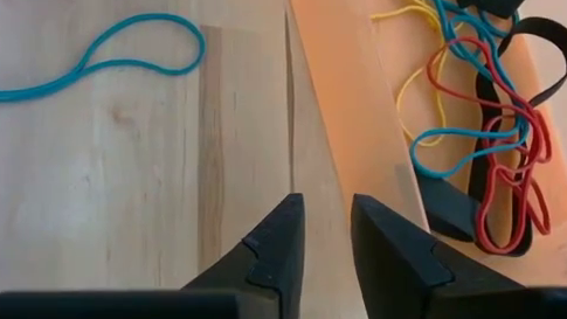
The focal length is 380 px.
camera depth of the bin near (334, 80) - 19 cm
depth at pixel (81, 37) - 17 cm
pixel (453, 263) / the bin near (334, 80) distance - 14 cm
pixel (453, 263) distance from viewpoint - 7 cm
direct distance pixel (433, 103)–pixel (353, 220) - 14 cm
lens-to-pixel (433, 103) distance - 22 cm
